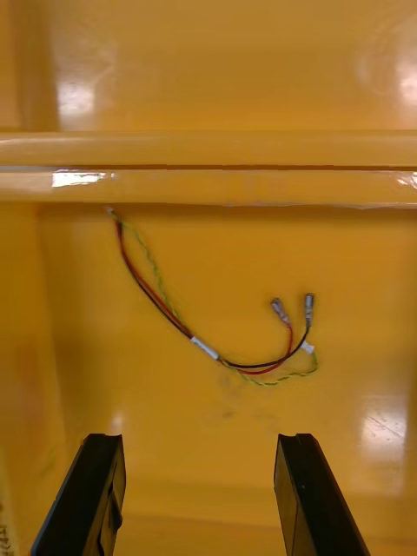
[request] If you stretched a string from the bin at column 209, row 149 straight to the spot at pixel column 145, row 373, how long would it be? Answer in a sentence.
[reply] The straight-line distance between the bin at column 209, row 149 and the spot at pixel column 145, row 373 is 17.3 cm.
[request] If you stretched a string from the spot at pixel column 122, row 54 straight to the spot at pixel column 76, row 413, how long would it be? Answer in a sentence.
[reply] The straight-line distance between the spot at pixel column 122, row 54 and the spot at pixel column 76, row 413 is 26.0 cm.
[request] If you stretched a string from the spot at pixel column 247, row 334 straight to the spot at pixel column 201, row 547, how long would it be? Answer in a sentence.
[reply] The straight-line distance between the spot at pixel column 247, row 334 and the spot at pixel column 201, row 547 is 18.2 cm.
